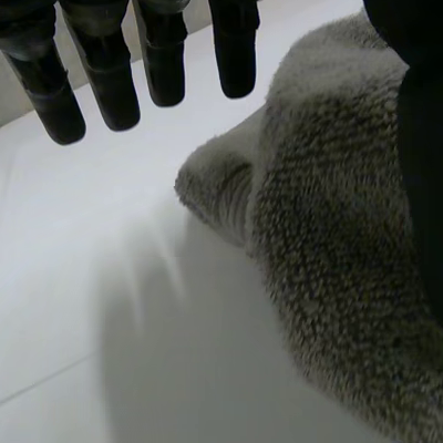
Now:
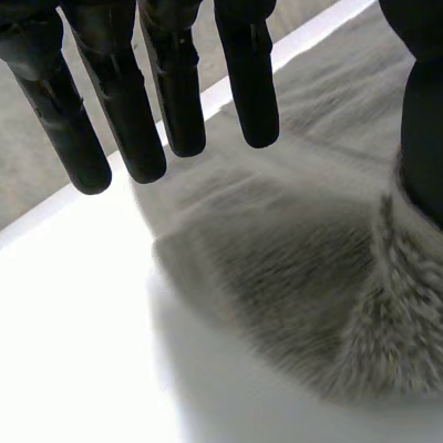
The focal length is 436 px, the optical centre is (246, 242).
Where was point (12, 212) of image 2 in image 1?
[18, 108]
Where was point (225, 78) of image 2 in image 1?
hidden
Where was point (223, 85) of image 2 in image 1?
hidden
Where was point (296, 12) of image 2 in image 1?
out of view
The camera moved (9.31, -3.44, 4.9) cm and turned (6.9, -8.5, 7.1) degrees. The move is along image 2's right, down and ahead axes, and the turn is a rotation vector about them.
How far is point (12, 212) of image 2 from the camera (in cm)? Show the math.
Match in image 1: (18, 108)
Lens distortion: small
Without the rotation = (18, 108) rotated by (-6.9, 8.5, -7.1) degrees = (89, 193)
Disparity in x = 89 − 12 = 77 px
Pixels from centre = 89 − 246 = -157 px
Depth = (focal length × move right − pixels from centre × move ahead) / disparity = (436 × 9.31 − (-157) × 4.9) / 77 = (4059.16 − (-769.3)) / 77 = 4828.46 / 77 = 62.7 cm
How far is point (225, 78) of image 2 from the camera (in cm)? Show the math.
Match in image 1: hidden, so can't triangulate
Estimated depth ≈ 63.0 cm
